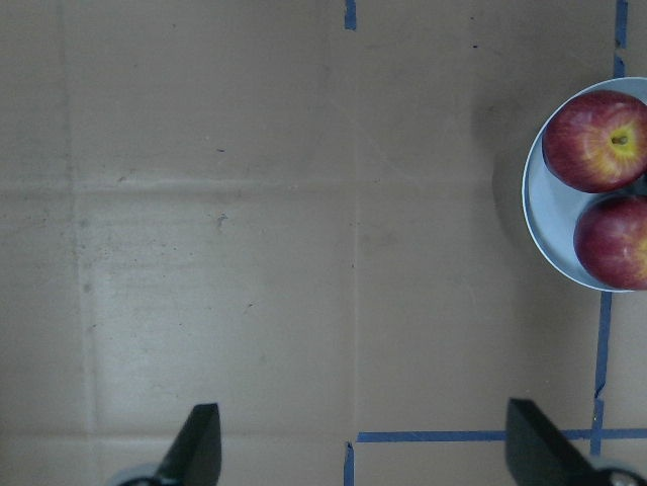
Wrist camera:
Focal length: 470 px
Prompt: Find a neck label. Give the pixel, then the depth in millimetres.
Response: This photo doesn't show any neck label.

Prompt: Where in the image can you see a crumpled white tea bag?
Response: The camera can't see the crumpled white tea bag from here.

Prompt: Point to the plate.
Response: (541,213)

